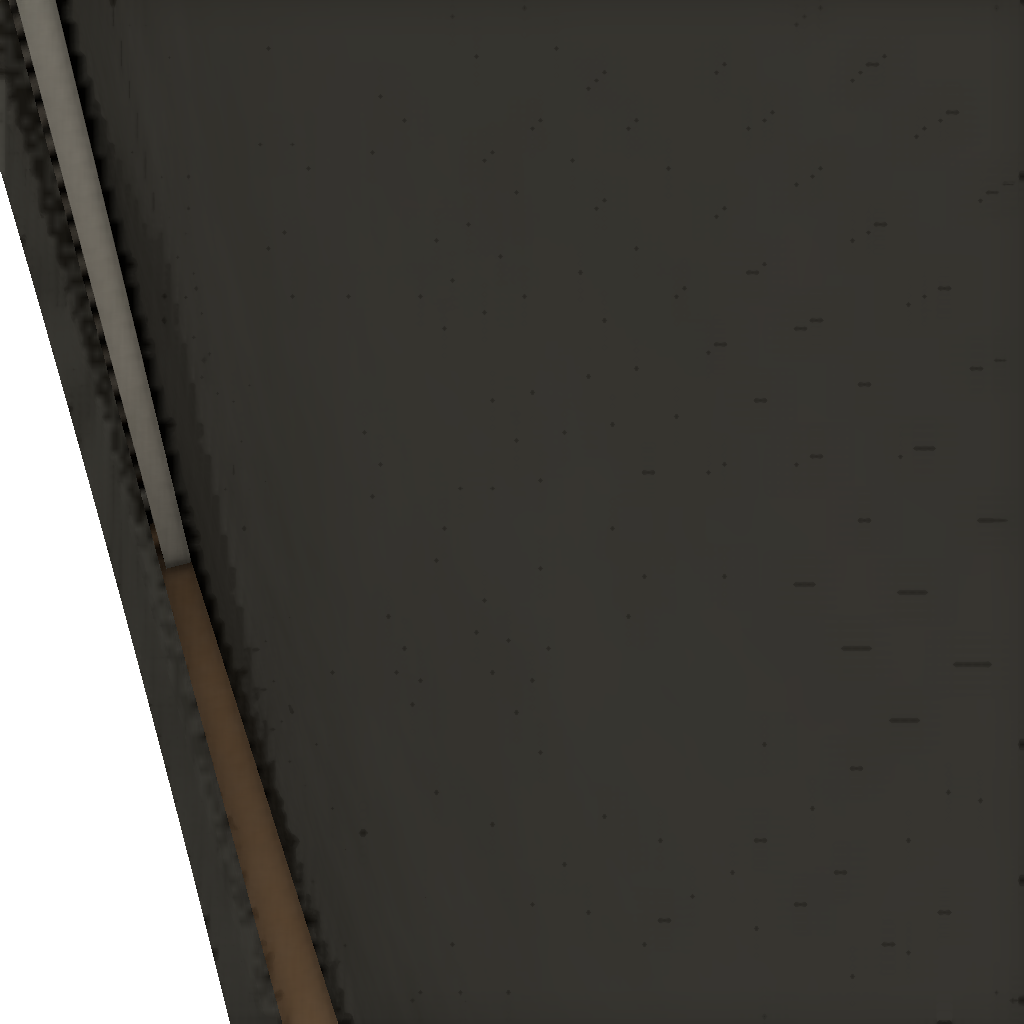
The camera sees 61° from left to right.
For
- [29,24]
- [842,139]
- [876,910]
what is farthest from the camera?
[29,24]

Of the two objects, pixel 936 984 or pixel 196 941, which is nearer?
pixel 936 984

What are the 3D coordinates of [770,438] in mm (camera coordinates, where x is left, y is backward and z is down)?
(-26, -89, -8)

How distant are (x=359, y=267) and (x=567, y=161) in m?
0.105

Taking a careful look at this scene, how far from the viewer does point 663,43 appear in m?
0.090

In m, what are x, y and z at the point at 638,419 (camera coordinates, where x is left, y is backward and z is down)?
(-0.016, -0.111, -0.012)

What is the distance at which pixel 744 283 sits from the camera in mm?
87

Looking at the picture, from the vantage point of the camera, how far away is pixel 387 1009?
1.749 ft

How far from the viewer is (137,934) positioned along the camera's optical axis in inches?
44.76

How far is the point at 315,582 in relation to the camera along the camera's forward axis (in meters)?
0.382

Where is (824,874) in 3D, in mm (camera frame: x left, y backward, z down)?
(-35, -99, 41)

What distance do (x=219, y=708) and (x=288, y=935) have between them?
17.39 inches

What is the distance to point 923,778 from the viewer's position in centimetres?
8.2

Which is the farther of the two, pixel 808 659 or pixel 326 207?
pixel 326 207

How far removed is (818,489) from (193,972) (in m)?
1.244

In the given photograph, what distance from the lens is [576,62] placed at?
104 millimetres

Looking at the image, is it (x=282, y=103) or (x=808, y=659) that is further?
(x=282, y=103)

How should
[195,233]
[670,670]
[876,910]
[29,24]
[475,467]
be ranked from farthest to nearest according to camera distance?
[29,24], [195,233], [475,467], [670,670], [876,910]

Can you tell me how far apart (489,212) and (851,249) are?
0.242 feet

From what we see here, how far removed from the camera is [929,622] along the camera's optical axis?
76 millimetres

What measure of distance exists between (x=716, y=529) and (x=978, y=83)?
5.3cm

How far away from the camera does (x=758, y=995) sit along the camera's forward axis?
0.119 meters

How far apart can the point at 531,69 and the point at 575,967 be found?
0.566 feet
